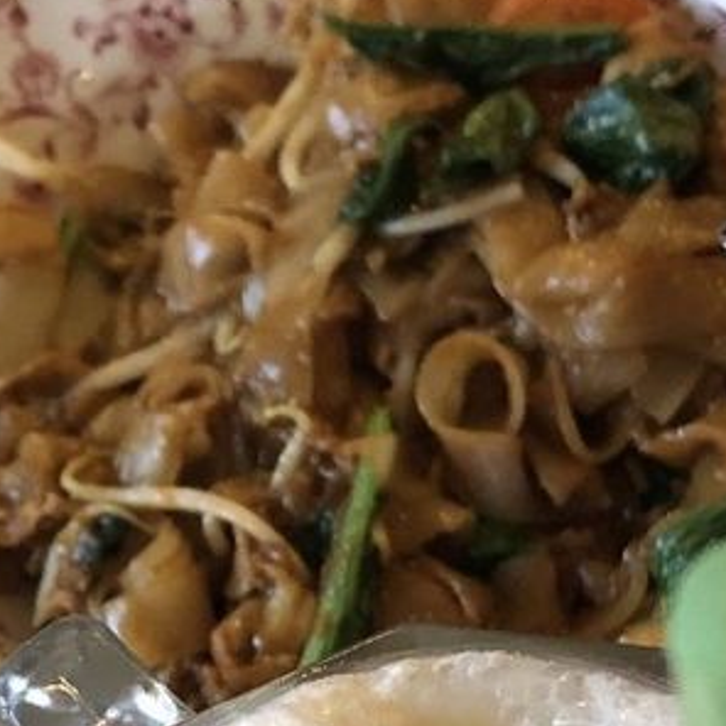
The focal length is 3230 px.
How far back from the lens is the green leafy vegetable at column 479, row 50? Answer in a sentence.
That's 61.3 cm.
What size is the green leafy vegetable at column 479, row 50 along its longest edge? Answer in a sentence.
It's 5.6 cm long.
